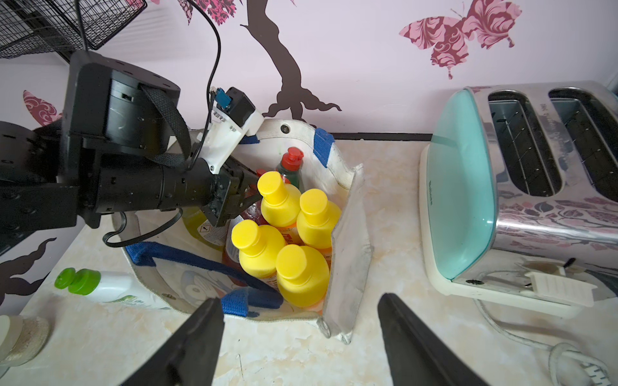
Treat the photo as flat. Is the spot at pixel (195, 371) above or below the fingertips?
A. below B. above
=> A
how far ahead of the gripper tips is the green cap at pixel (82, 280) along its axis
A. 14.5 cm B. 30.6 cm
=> A
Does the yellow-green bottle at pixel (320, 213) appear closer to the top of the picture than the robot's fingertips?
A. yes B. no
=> A
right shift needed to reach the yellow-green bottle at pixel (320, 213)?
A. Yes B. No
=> A
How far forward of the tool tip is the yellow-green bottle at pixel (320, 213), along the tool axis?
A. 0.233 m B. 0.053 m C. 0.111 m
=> C
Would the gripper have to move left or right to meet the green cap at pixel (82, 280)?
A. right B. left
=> B
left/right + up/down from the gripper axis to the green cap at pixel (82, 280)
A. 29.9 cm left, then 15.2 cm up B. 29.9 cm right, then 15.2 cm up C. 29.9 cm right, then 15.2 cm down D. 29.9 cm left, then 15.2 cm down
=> D
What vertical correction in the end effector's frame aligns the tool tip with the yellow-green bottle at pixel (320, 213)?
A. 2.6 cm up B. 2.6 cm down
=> B
